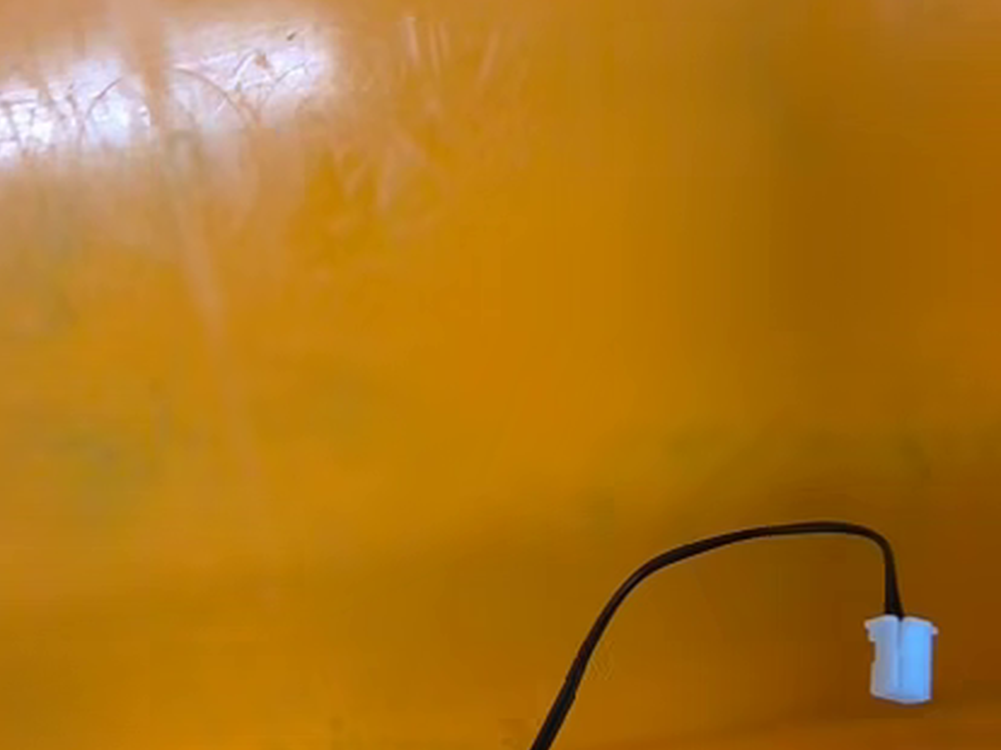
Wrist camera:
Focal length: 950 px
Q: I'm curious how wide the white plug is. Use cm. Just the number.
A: 1.3
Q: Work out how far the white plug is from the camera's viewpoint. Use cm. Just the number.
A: 19.5
